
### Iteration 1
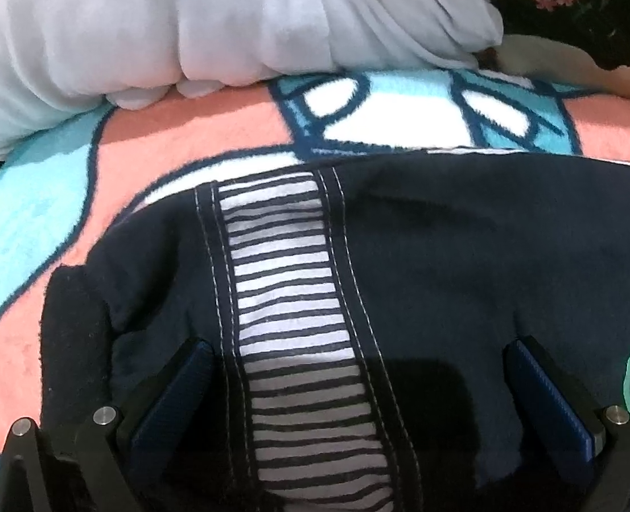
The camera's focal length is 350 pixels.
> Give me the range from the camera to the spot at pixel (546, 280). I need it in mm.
about 102 mm
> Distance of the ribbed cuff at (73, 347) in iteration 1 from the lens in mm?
about 102 mm

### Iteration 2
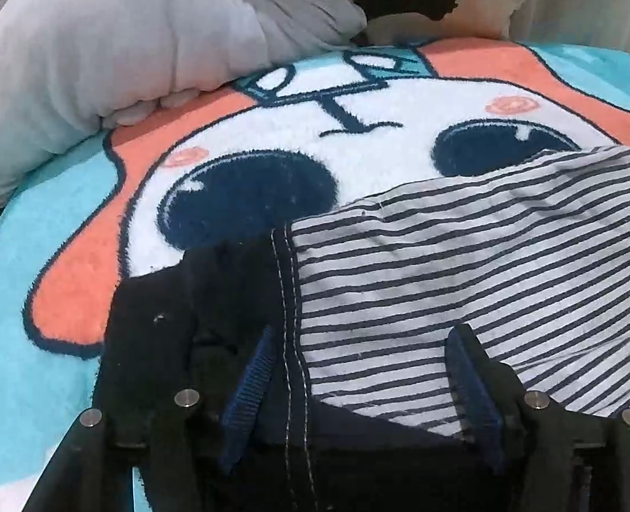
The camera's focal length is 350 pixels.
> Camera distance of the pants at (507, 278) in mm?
about 118 mm
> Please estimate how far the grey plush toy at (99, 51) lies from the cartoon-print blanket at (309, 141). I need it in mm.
about 183 mm

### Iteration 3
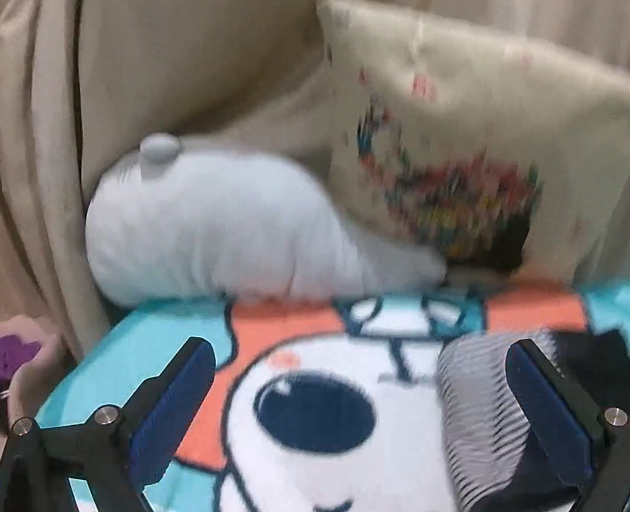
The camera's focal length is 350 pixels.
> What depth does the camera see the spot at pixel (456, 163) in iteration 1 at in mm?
about 114 mm
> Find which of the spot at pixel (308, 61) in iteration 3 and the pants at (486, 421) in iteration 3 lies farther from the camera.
the spot at pixel (308, 61) in iteration 3
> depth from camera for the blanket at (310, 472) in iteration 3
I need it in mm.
about 218 mm
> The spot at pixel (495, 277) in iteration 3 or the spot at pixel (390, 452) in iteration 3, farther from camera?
the spot at pixel (495, 277) in iteration 3
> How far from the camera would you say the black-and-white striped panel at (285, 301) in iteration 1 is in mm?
about 115 mm
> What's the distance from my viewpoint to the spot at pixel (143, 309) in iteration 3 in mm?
about 430 mm
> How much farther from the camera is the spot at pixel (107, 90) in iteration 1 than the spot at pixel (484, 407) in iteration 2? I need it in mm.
99 mm
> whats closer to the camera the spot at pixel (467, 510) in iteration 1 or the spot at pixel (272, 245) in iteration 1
the spot at pixel (467, 510) in iteration 1
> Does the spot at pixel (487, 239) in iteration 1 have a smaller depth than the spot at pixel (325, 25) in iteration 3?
yes
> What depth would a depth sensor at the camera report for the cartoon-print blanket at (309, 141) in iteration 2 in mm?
about 214 mm
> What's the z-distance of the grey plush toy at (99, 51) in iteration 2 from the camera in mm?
about 194 mm
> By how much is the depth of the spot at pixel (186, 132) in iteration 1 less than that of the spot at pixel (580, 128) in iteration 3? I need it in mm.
56 mm
